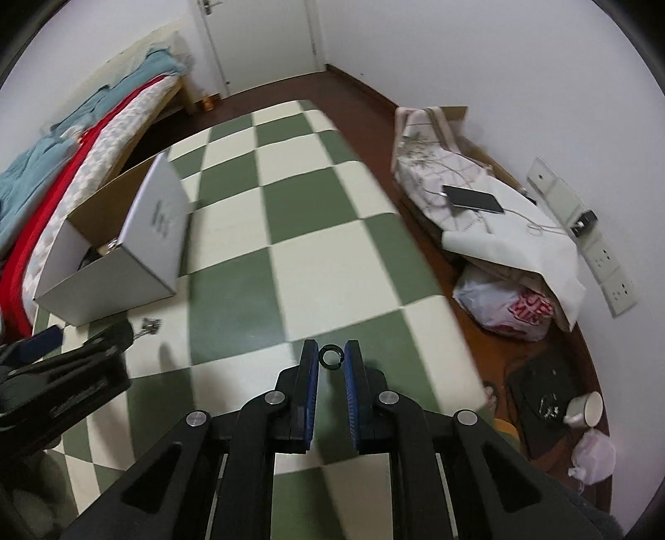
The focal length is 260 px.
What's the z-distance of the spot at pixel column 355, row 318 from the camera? 6.4 inches
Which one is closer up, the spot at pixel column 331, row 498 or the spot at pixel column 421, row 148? the spot at pixel column 331, row 498
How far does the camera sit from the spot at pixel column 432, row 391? 5.3 inches
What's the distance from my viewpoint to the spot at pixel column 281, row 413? 2.9 inches
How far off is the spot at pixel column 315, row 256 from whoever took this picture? 7.5 inches
